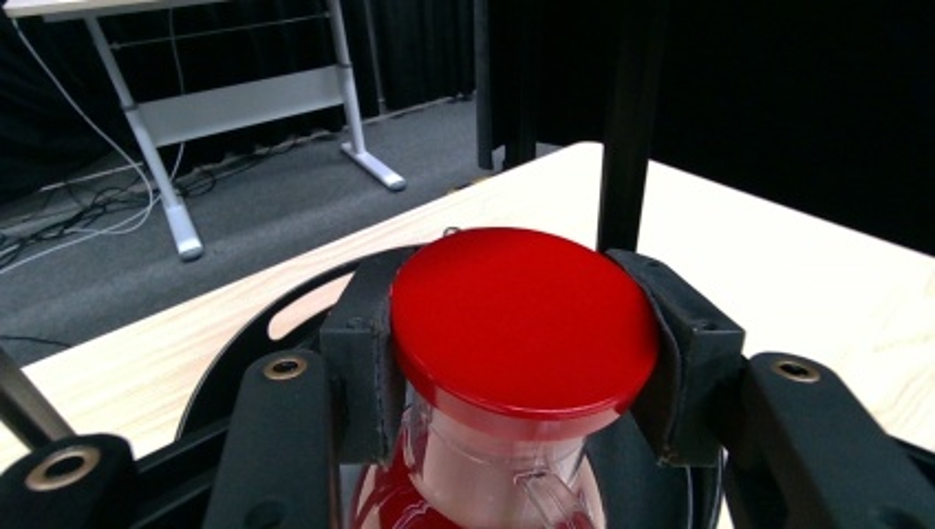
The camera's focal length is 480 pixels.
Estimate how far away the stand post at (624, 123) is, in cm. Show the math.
Real span ≈ 2.3 cm
Edges: (605, 121), (653, 128)
Apparent span = √((653 − 605)² + (128 − 121)²) = 49 px
Distance = focal length × real span ÷ apparent span = 480 × 2.3 ÷ 49 = 22.5 cm
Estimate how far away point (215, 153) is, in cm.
206.5
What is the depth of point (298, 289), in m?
0.30
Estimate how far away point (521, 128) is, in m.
1.43
